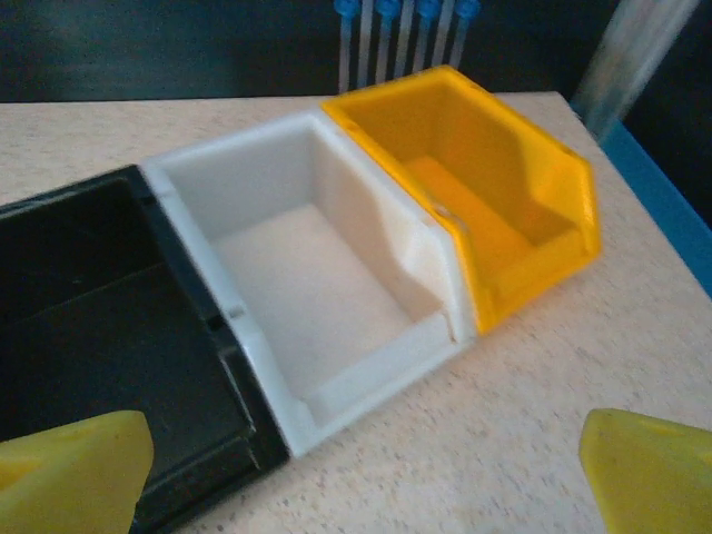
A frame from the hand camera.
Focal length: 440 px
Operator: My fingers vs the black bin at (x=90, y=335): how far apart, left to right?
Robot: The lateral offset of the black bin at (x=90, y=335) from the gripper fingertips is 6.6 inches left.
Operator: tcp to the black bin at (x=90, y=335) along the approach axis, how far
Robot: The gripper's remaining advance to be level with the black bin at (x=90, y=335) is 6.0 inches.
